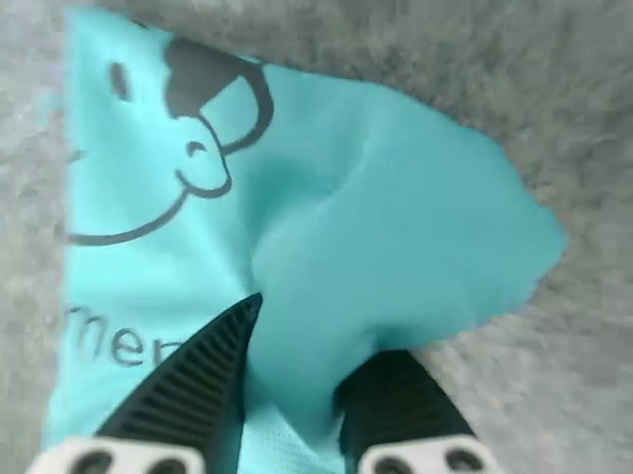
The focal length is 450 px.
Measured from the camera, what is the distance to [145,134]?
0.140m

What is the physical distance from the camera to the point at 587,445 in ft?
0.534

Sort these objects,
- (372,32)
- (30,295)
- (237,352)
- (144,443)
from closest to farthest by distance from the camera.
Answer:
(144,443) < (237,352) < (372,32) < (30,295)

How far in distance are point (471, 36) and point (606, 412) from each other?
0.444 feet

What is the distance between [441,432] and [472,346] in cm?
8.3

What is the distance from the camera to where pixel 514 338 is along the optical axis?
0.153 m

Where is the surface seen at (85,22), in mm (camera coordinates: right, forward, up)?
(-71, 140, 66)

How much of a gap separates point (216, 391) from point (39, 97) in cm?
12.7

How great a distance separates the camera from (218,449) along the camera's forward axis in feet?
0.264

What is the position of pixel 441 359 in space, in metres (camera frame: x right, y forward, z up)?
(0.046, 0.161, -0.045)

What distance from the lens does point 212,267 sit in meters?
0.142

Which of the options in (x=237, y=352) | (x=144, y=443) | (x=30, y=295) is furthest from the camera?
(x=30, y=295)

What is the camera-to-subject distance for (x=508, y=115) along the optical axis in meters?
0.129

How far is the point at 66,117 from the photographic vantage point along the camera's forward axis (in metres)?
0.156

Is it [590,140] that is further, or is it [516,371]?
[516,371]

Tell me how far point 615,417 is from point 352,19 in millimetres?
160

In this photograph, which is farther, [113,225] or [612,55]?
[113,225]

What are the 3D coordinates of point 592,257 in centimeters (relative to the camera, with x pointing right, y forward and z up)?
(8.6, 13.9, -0.7)

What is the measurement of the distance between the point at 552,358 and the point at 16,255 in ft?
0.683

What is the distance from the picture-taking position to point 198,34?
0.455ft

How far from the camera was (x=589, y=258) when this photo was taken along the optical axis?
139 mm

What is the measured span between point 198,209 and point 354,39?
69 millimetres

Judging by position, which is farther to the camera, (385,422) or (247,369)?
(247,369)
